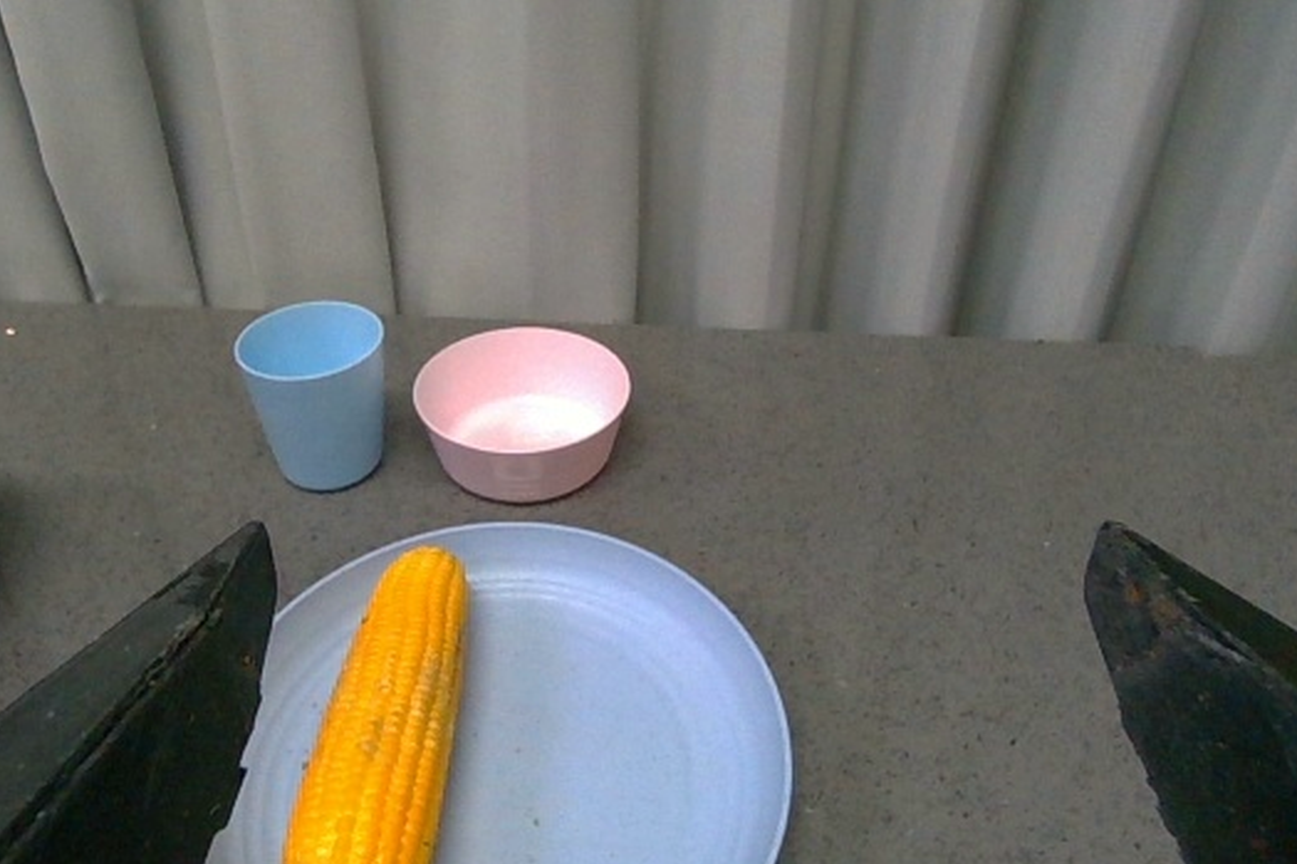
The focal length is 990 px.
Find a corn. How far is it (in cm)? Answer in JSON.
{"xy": [367, 810], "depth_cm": 32.4}
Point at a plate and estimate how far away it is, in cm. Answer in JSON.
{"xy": [620, 753], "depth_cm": 39.4}
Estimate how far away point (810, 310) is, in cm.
72.6
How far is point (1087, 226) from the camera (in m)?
0.647
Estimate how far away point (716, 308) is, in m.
0.705
